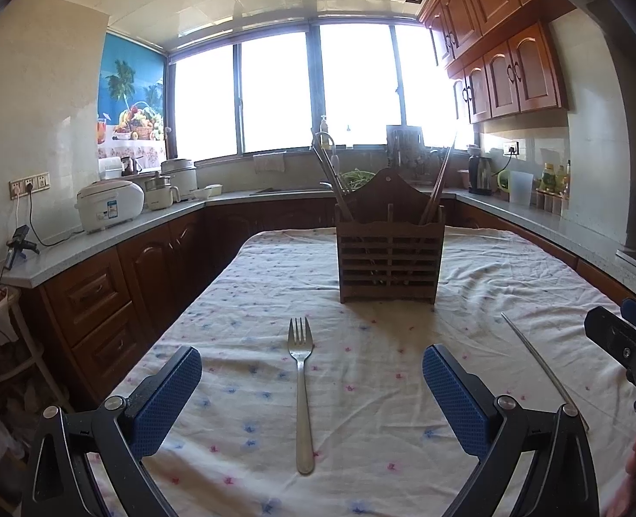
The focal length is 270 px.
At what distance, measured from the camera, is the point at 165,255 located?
1100 millimetres

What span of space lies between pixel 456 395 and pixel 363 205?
1.108ft

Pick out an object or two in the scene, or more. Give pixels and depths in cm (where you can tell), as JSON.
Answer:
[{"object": "metal fork", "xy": [303, 384], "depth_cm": 23.0}, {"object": "rice cooker", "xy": [109, 203], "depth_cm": 90.7}, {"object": "single metal chopstick", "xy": [540, 367]}, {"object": "white tablecloth", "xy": [237, 314], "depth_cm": 35.6}, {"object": "wooden slatted utensil caddy", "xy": [391, 255], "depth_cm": 34.8}]

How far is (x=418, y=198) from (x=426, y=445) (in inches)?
12.84

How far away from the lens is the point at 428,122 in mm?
1815

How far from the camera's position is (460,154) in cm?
170.8

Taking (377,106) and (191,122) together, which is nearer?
(377,106)

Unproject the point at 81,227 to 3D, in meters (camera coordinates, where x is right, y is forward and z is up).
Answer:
(-1.277, 1.025, 0.188)

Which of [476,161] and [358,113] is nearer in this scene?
[476,161]

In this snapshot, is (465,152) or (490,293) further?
(465,152)

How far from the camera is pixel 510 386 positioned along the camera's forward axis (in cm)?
19.0

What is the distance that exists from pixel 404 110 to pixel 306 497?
7.400 ft

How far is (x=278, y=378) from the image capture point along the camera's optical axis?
0.239m

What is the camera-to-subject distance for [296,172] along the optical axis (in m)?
1.867

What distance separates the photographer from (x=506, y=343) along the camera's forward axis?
252 mm

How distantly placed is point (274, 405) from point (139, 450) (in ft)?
0.567

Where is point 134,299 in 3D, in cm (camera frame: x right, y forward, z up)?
(-73.0, 87.6, -15.6)

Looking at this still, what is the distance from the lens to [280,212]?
56.27 inches
